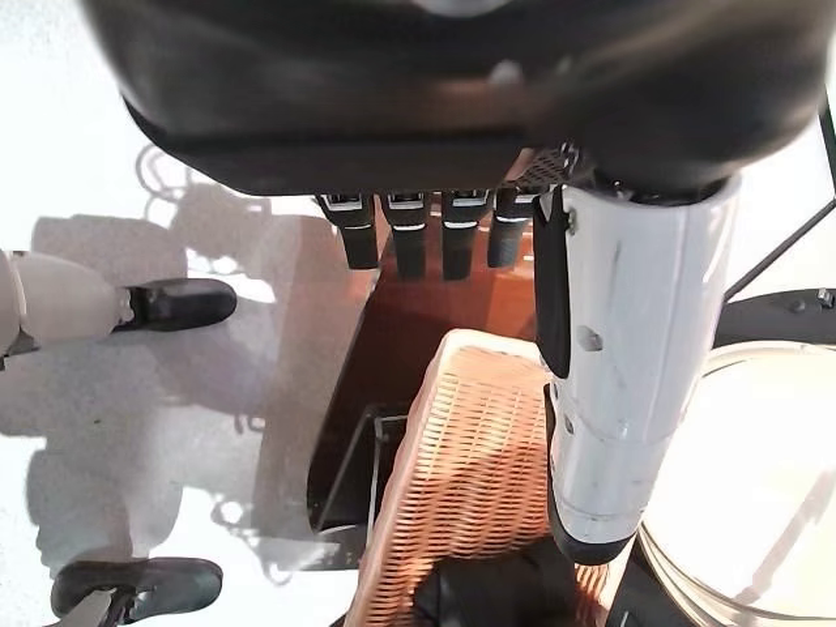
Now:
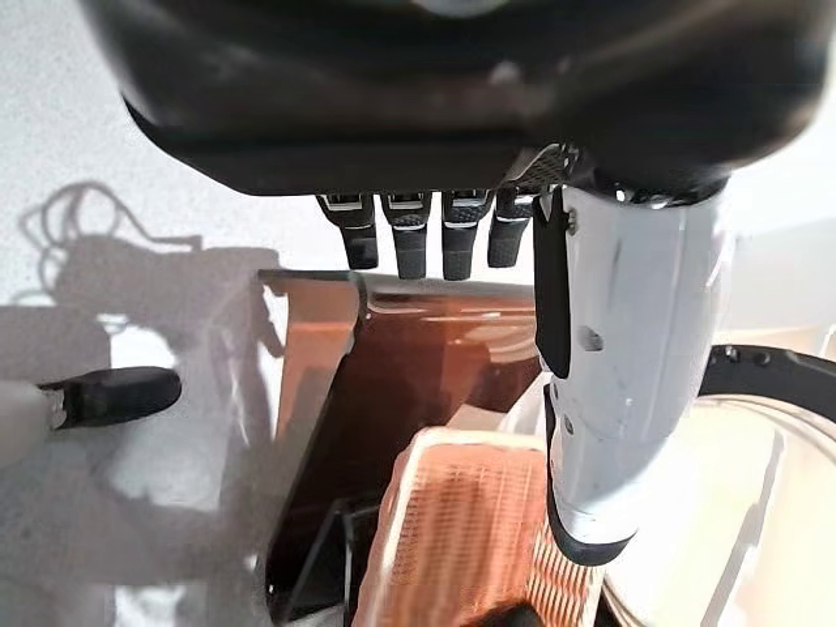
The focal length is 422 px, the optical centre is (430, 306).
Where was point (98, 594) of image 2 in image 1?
[158, 483]
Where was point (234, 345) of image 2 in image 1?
[286, 268]
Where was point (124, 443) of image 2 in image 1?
[185, 348]
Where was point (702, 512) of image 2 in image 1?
[762, 475]
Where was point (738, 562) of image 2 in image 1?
[798, 530]
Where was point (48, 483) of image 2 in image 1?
[119, 376]
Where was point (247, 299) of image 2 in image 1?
[300, 224]
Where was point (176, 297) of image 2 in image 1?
[234, 216]
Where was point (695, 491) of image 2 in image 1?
[757, 452]
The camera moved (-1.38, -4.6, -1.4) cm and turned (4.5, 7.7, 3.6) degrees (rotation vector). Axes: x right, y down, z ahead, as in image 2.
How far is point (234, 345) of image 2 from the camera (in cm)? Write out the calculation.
In image 1: (286, 268)
Lens distortion: small
With the camera's turn undone = (286, 268) rotated by (-4.5, -7.7, -3.6) degrees = (219, 311)
Shift in y = 311 − 345 = -34 px
Pixels from centre = 311 − 306 = 5 px
Depth = (focal length × move down − pixels from centre × move ahead) ÷ shift = (422 × (-4.6) − 5 × (-1.4)) ÷ (-34) = (-1941.2 − (-7)) ÷ (-34) = -1934.2 ÷ (-34) = 56.9 cm
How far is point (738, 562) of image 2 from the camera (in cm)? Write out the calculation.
In image 1: (798, 530)
Lens distortion: small
With the camera's turn undone = (798, 530) rotated by (-4.5, -7.7, -3.6) degrees = (733, 528)
Shift in y = 528 − 562 = -34 px
Pixels from centre = 528 − 306 = 222 px
Depth = (focal length × move down − pixels from centre × move ahead) ÷ shift = (422 × (-4.6) − 222 × (-1.4)) ÷ (-34) = (-1941.2 − (-310.8)) ÷ (-34) = -1630.4 ÷ (-34) = 48.0 cm
